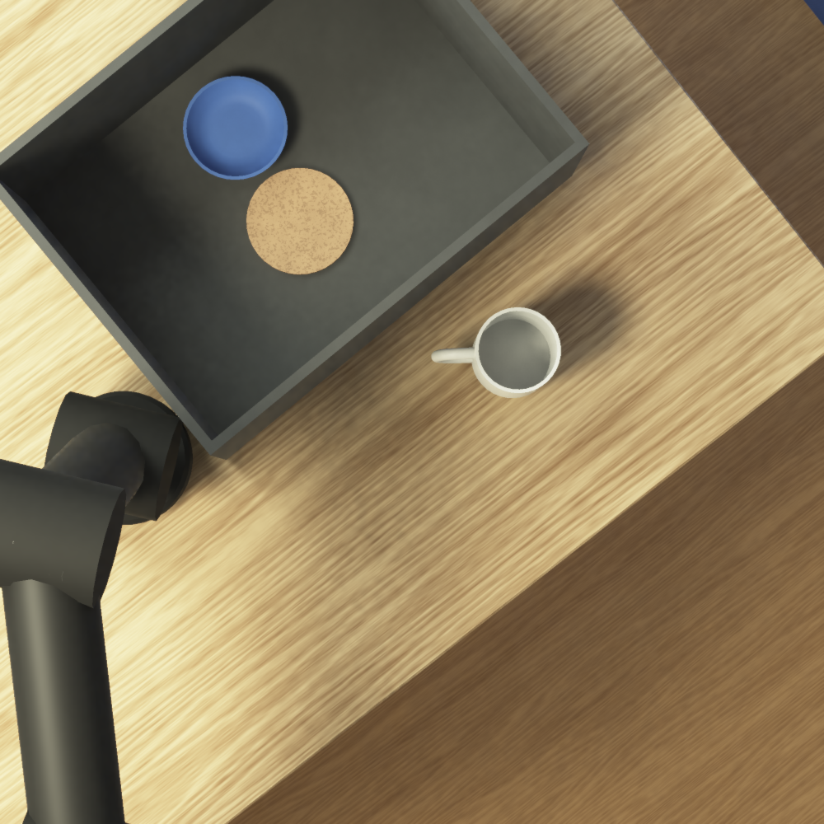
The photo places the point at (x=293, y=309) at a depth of 1.91m.
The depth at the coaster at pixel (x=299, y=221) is 1.91m.
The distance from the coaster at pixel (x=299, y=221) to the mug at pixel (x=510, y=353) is 0.22m.
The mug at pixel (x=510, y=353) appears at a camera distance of 1.91m.
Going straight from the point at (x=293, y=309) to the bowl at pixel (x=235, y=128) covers 0.17m.
